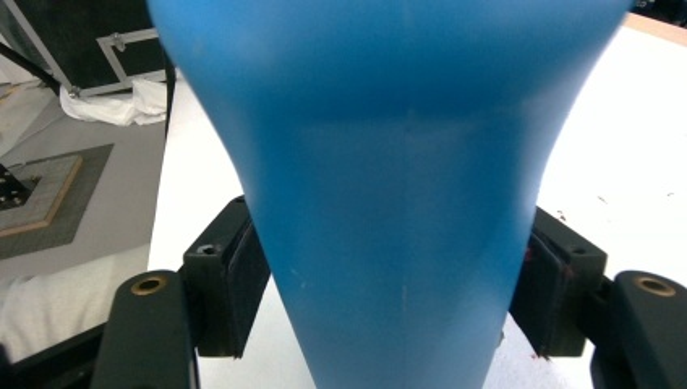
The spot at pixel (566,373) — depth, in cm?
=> 14.6
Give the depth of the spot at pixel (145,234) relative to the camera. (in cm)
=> 118.3
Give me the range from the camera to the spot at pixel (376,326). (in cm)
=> 5.5
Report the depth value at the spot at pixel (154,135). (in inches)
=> 64.8
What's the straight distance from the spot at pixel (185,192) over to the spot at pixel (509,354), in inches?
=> 9.1
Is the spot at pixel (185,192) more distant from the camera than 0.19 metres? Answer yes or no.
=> Yes.
